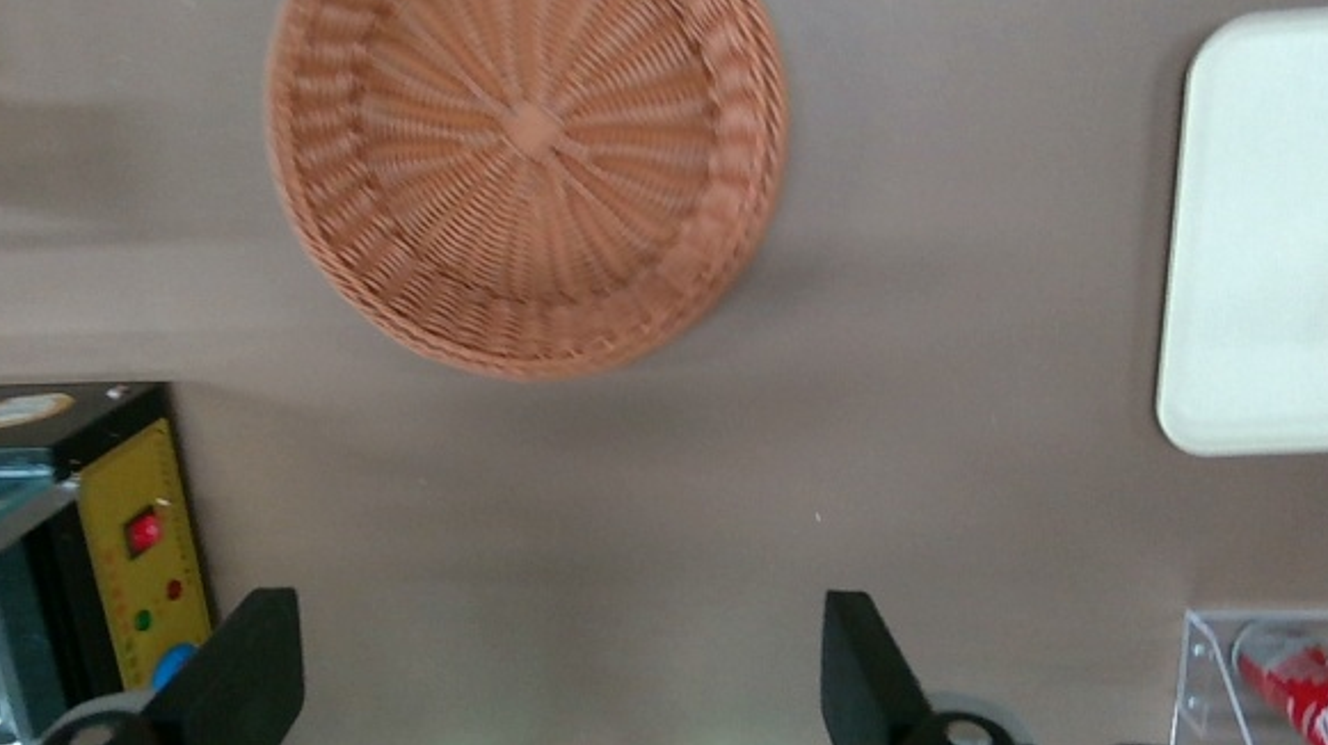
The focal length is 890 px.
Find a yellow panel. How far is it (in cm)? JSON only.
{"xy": [129, 540], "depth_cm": 56.2}
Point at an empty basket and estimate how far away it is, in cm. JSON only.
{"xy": [526, 108], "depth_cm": 53.7}
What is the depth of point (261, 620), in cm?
13.5
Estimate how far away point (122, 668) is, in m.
0.552
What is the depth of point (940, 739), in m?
0.104
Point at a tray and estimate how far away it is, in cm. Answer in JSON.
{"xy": [1269, 241], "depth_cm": 53.5}
